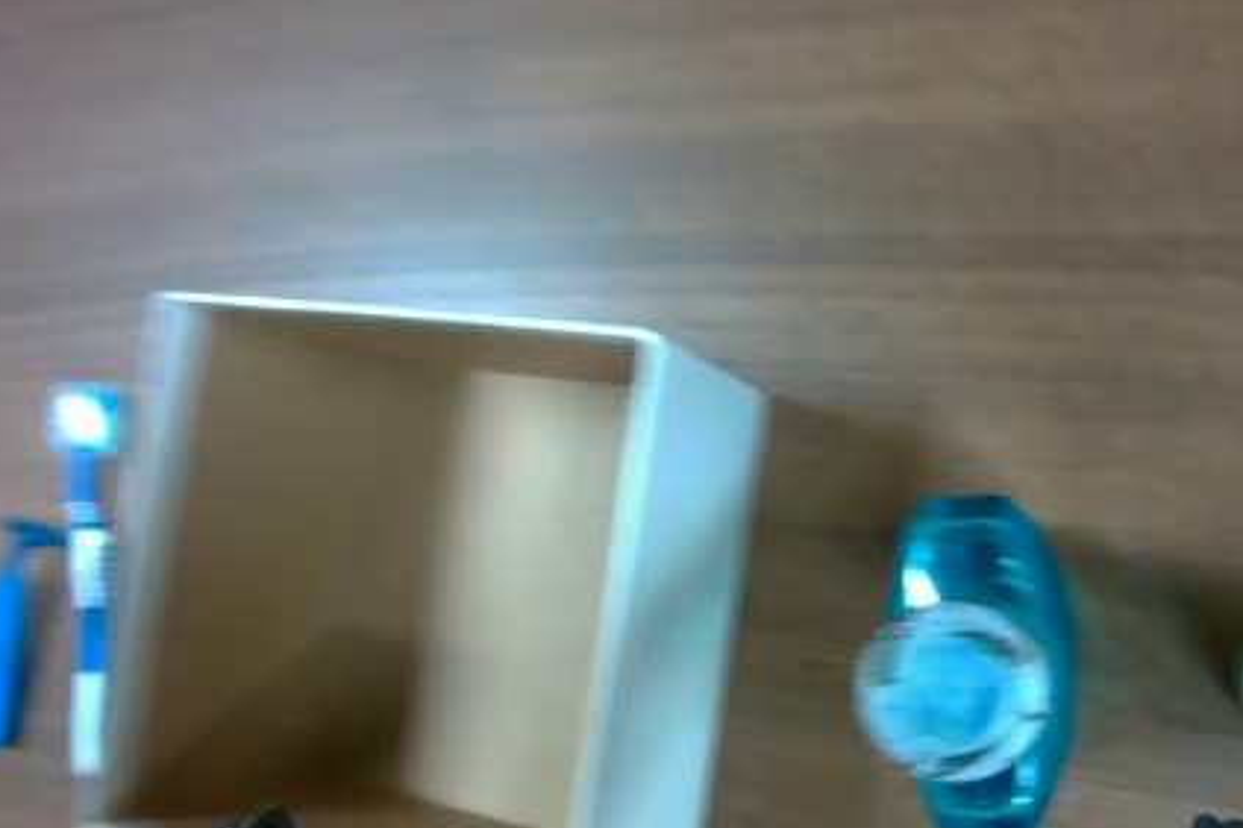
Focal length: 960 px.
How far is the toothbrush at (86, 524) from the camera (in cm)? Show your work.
Actual size ~ 18.6 cm
Opposite edges: (86, 386), (86, 773)
Size in the image = 773 - 386 = 387 px
Depth = focal length * actual size / size in the image = 960 * 18.6 / 387 = 46.1 cm
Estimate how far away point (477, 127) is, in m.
0.41
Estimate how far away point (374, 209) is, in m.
0.42
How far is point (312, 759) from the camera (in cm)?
39.0
